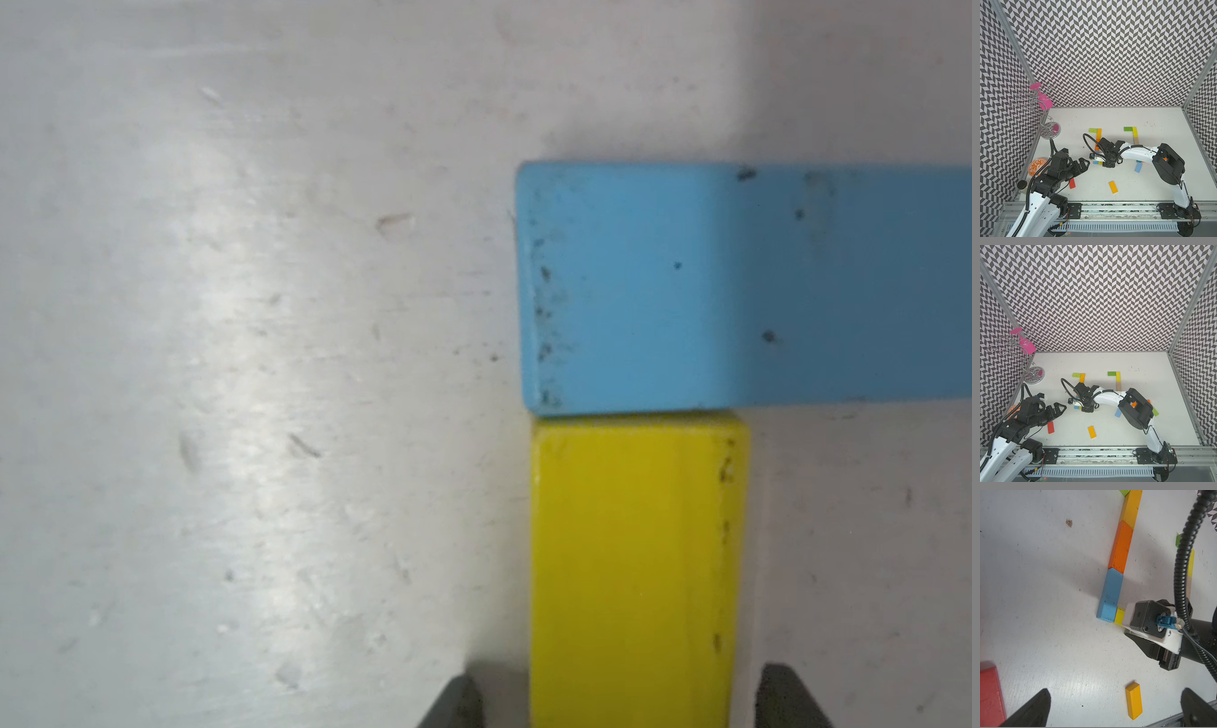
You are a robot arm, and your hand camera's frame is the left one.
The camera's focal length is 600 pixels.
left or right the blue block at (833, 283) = right
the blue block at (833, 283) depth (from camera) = 8 cm
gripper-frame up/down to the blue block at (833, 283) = up by 6 cm
